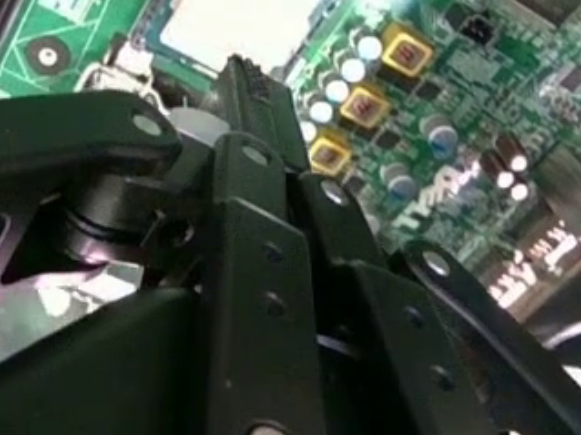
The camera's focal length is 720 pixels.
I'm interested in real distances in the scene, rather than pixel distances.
Measure the straight-line distance from point (163, 432) to point (195, 212). No need to be exact.
Answer: Roughly 5 cm.
What depth does the camera see point (70, 70) at? No need to be exact.
Answer: Roughly 19 cm.
Depth reading at point (569, 330)? No need to be exact.
Answer: Roughly 19 cm.
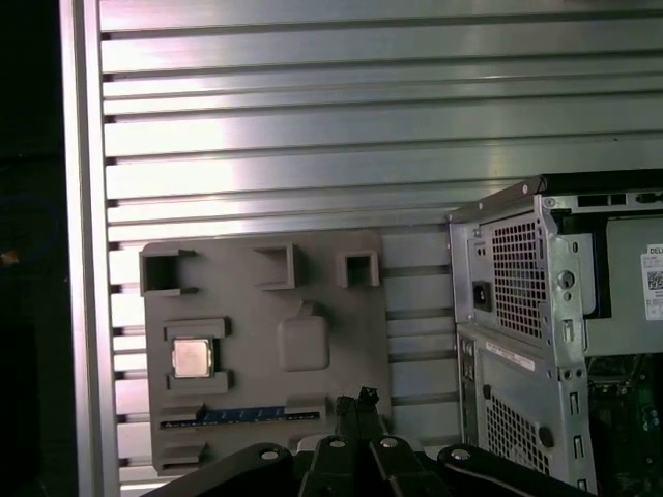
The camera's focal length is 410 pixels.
Measure the straight-line distance from point (38, 249) to point (501, 169). No need to be exact.
Answer: Roughly 133 cm.
What depth does the camera see point (397, 392) at? No need to be exact.
Answer: Roughly 38 cm.
Depth reading at point (38, 249)? No need to be exact.
Answer: Roughly 122 cm.
